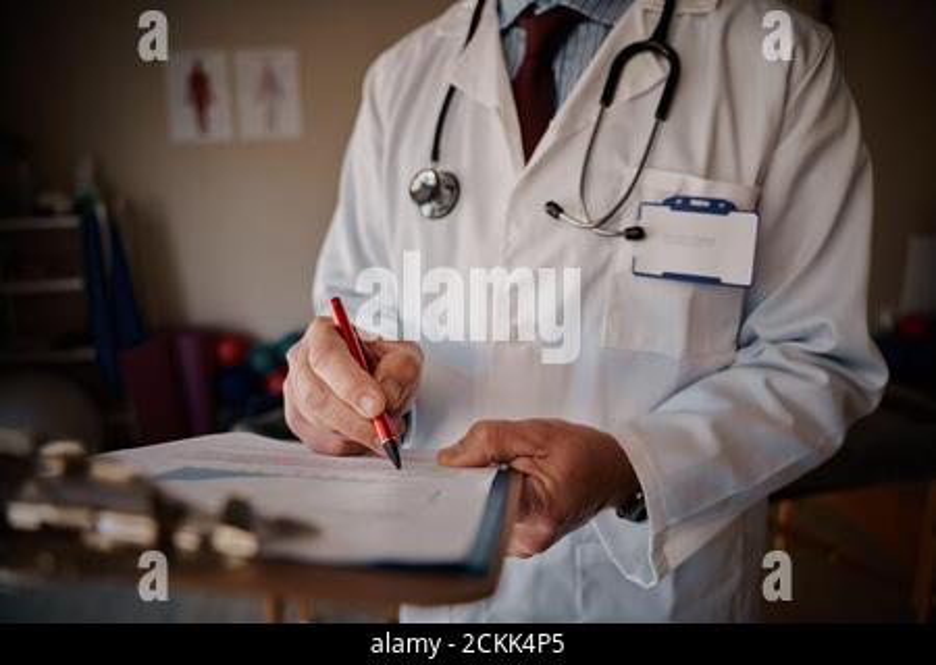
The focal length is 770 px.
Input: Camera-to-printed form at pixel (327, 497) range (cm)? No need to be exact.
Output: 42 cm
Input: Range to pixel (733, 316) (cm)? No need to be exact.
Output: 66 cm
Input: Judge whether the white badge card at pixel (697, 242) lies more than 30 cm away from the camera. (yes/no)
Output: Yes
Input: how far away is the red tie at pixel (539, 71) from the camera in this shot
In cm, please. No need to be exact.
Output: 71 cm
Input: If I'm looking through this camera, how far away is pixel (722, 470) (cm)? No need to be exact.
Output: 60 cm
